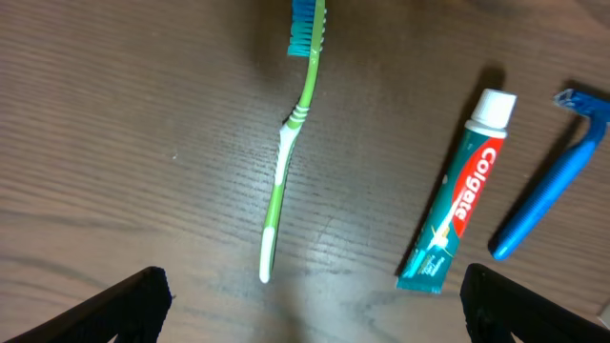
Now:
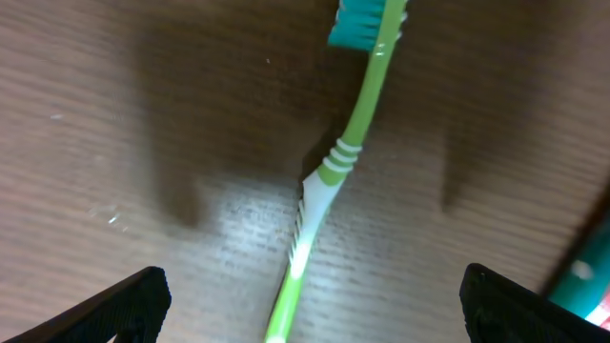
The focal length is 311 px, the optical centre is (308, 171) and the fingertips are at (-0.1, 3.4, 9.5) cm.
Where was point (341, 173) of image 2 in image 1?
[299, 123]
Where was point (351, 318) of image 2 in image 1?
[316, 219]
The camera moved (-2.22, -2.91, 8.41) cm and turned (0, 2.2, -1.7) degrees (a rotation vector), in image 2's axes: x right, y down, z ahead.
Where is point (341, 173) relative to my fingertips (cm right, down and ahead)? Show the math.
In image 1: (299, 123)
Lens distortion: small
With the camera's turn undone = (299, 123) rotated by (0, -2.2, 1.7) degrees = (288, 122)
Disparity in x = 288 - 341 = -53 px
Pixels from centre = 288 - 308 = -20 px
Depth = (focal length * move right - pixels from centre * move ahead) / disparity = (311 * (-2.22) - (-20) * 8.41) / (-53) = (-690.42 - (-168.2)) / (-53) = -522.22 / (-53) = 9.9 cm
Right of the camera = (x - centre x) * depth / focal length = (341 - 308) * 9.9 / 311 = 1.1 cm
Down from the camera = (y - centre y) * depth / focal length = (173 - 171) * 9.9 / 311 = 0.1 cm
Offset = (right, down, depth) - fingertips = (1.1, 0.1, 9.9) - (-0.1, 3.4, 9.5) = (1.2, -3.3, 0.4) cm
Between the fingers? no
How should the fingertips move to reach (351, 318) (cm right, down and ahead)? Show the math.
In image 1: (316, 219)
Lens distortion: small
With the camera's turn undone = (316, 219) rotated by (0, -2.2, 1.7) degrees = (303, 219)
Disparity in y = 219 - 318 = -99 px
Pixels from centre = 219 - 171 = 48 px
Depth = (focal length * move down - pixels from centre * move ahead) / disparity = (311 * (-2.91) - 48 * 8.41) / (-99) = (-905.01 - 403.68) / (-99) = -1308.69 / (-99) = 13.2 cm
Right of the camera = (x - centre x) * depth / focal length = (351 - 308) * 13.2 / 311 = 1.8 cm
Down from the camera = (y - centre y) * depth / focal length = (318 - 171) * 13.2 / 311 = 6.2 cm
Offset = (right, down, depth) - fingertips = (1.8, 6.2, 13.2) - (-0.1, 3.4, 9.5) = (1.9, 2.8, 3.7) cm
Between the fingers? no
